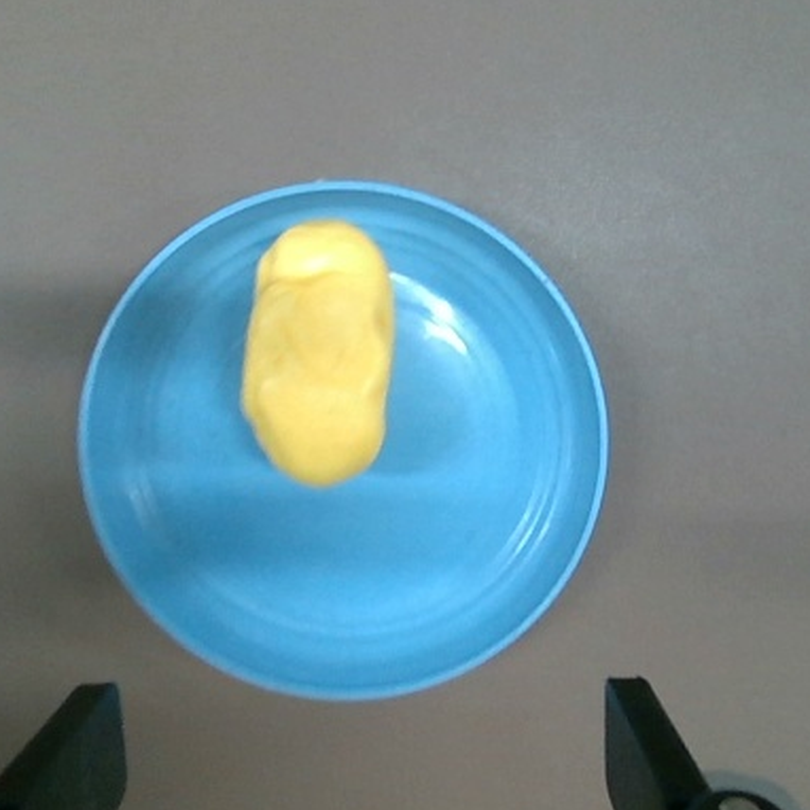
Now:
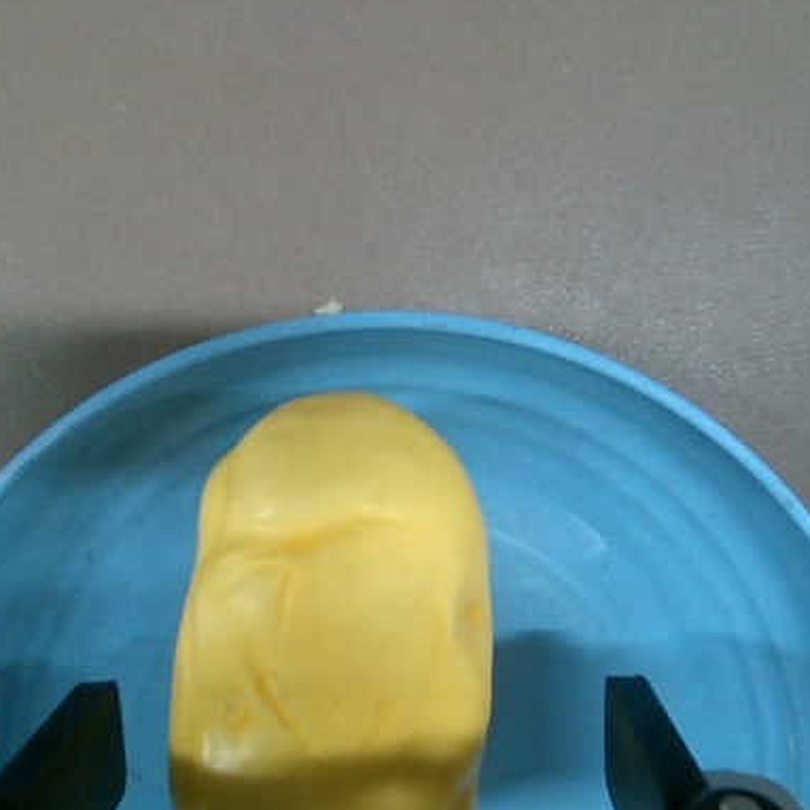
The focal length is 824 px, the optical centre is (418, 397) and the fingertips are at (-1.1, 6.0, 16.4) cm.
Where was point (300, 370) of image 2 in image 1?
[304, 211]
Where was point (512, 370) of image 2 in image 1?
[413, 215]
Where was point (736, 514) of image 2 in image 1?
[528, 294]
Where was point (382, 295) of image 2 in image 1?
[346, 174]
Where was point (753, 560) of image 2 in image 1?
[537, 319]
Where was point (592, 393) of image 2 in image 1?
[453, 228]
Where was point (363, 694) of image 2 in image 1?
[332, 347]
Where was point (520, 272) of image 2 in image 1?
[421, 164]
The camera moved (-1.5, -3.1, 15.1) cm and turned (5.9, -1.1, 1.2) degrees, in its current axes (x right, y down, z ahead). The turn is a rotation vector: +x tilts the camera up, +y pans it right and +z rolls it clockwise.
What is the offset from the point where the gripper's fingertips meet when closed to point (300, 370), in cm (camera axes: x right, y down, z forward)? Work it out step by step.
Match in image 1: (304, 211)
Lens distortion: small
Without the rotation = (304, 211) rotated by (-5.9, 1.1, -1.2) degrees = (319, 301)
Disparity in y = 301 - 370 = -69 px
Pixels from centre = 301 - 397 = -96 px
Depth = (focal length * move down - pixels from centre * move ahead) / disparity = (824 * (-3.1) - (-96) * 15.1) / (-69) = (-2554.4 - (-1449.6)) / (-69) = -1104.8 / (-69) = 16.0 cm
Right of the camera = (x - centre x) * depth / focal length = (300 - 418) * 16.0 / 824 = -2.3 cm
Down from the camera = (y - centre y) * depth / focal length = (370 - 397) * 16.0 / 824 = -0.5 cm
Offset = (right, down, depth) - fingertips = (-2.3, -0.5, 16.0) - (-1.1, 6.0, 16.4) = (-1.2, -6.5, -0.4) cm
Between the fingers? no
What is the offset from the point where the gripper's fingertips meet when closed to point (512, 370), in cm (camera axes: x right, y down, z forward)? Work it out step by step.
Match in image 1: (413, 215)
Lens distortion: small
Without the rotation = (413, 215) rotated by (-5.9, 1.1, -1.2) degrees = (426, 302)
Disparity in x = 426 - 512 = -86 px
Pixels from centre = 426 - 418 = 8 px
Depth = (focal length * move right - pixels from centre * move ahead) / disparity = (824 * (-1.5) - 8 * 15.1) / (-86) = (-1236 - 120.8) / (-86) = -1356.8 / (-86) = 15.8 cm
Right of the camera = (x - centre x) * depth / focal length = (512 - 418) * 15.8 / 824 = 1.8 cm
Down from the camera = (y - centre y) * depth / focal length = (370 - 397) * 15.8 / 824 = -0.5 cm
Offset = (right, down, depth) - fingertips = (1.8, -0.5, 15.8) - (-1.1, 6.0, 16.4) = (2.9, -6.5, -0.6) cm
Between the fingers? no
